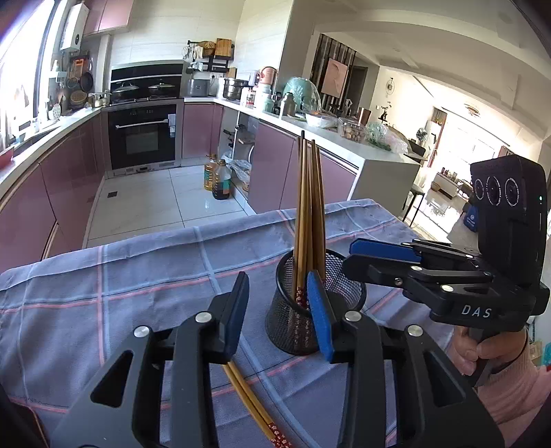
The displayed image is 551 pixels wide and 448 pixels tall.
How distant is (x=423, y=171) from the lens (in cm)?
399.7

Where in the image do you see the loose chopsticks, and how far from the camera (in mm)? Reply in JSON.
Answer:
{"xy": [251, 403], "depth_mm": 144}

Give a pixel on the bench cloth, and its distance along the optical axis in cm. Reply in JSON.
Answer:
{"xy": [103, 293], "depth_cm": 19.0}

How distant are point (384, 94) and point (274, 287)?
5.050 m

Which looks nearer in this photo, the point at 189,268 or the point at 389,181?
the point at 189,268

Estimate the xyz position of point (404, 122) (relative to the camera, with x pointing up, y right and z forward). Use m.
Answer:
(2.560, 3.242, 4.239)

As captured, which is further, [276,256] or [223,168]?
[223,168]

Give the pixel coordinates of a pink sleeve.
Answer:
[513, 386]

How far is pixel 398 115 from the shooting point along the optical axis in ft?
13.236

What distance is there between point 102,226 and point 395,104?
5.638m

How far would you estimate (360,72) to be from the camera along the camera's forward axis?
10.826 ft

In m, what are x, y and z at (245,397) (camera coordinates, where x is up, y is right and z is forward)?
(-0.165, -0.030, 0.148)

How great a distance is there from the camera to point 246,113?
1.446 m

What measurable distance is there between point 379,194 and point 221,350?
91.7 cm

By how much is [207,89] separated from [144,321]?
241.8 cm

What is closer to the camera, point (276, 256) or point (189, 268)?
point (189, 268)

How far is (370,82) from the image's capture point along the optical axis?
344.6cm

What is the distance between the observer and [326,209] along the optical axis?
1.479 feet

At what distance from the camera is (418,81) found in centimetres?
347.2

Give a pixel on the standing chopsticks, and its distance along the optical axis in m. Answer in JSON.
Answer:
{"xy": [308, 207], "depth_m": 0.180}

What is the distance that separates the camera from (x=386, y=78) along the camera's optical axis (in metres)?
3.411

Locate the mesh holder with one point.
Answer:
(296, 327)
